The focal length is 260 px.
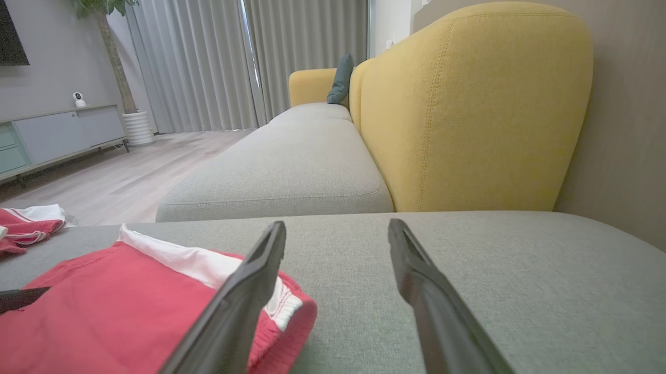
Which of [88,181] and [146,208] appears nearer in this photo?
[146,208]

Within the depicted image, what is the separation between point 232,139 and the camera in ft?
9.766

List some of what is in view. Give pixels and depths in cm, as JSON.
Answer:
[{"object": "curtains", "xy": [219, 62], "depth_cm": 331.6}]

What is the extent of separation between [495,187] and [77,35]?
148.83 inches

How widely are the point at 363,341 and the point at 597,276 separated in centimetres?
24.7

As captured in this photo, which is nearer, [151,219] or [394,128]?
[394,128]

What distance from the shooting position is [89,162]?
241.8 cm

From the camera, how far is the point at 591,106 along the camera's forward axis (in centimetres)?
42.7

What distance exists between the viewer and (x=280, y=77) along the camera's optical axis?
340.3 centimetres

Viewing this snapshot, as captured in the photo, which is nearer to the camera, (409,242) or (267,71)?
(409,242)

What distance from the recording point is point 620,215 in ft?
1.273

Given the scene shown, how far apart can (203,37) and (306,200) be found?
3755 mm

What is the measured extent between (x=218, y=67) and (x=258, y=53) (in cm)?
57.3

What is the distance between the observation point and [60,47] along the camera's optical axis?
2194mm

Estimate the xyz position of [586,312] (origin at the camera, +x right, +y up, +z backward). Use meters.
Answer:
(0.210, -0.087, -0.203)

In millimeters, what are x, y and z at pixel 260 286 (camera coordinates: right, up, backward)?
(-23, -25, -81)

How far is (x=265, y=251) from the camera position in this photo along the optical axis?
3.60 inches

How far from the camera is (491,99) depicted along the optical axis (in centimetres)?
41.2
